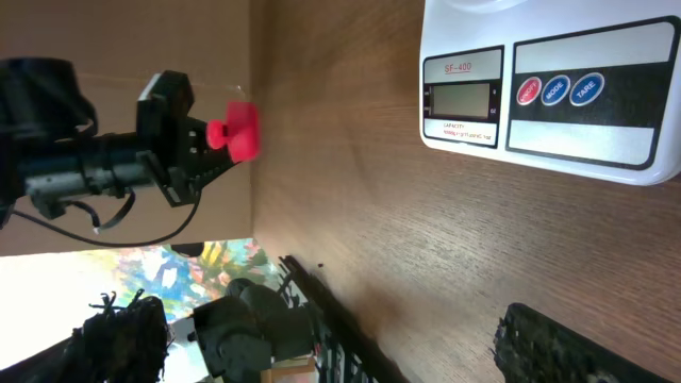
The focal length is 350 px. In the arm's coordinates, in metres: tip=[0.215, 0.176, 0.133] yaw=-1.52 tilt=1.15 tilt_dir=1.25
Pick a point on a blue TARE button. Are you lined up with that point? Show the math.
Blue TARE button: at (590, 85)
Going straight down, the gripper lands at: (625, 257)
Offset right in the image ~ -0.008 m
Offset up in the image ~ 0.077 m
Image right, in the arm's axes = (cos(yaw), sin(yaw)) = (cos(-1.52), sin(-1.52)) = (0.051, -0.999)
Image up, in the arm's axes = (-sin(yaw), cos(yaw)) = (0.999, 0.051)
Move = offset right * image right + offset up * image up = -0.008 * (0.051, -0.999) + 0.077 * (0.999, 0.051) = (0.077, 0.012) m
Target = tip + move = (0.215, 0.176) + (0.077, 0.012) = (0.292, 0.188) m
Length of the move = sqrt(0.077**2 + 0.012**2) = 0.078 m
Lined up (within 0.02 m)? 0.078 >= 0.02, so no
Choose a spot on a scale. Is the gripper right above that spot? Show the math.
Scale: at (549, 81)
Going straight down, the gripper lands at: (625, 257)
Offset right in the image ~ -0.026 m
Offset up in the image ~ 0.082 m
Image right, in the arm's axes = (cos(yaw), sin(yaw)) = (cos(-1.52), sin(-1.52)) = (0.051, -0.999)
Image up, in the arm's axes = (-sin(yaw), cos(yaw)) = (0.999, 0.051)
Move = offset right * image right + offset up * image up = -0.026 * (0.051, -0.999) + 0.082 * (0.999, 0.051) = (0.081, 0.030) m
Target = tip + move = (0.215, 0.176) + (0.081, 0.030) = (0.296, 0.206) m
Length of the move = sqrt(0.081**2 + 0.030**2) = 0.086 m
Lined up (within 0.02 m)? 0.086 >= 0.02, so no
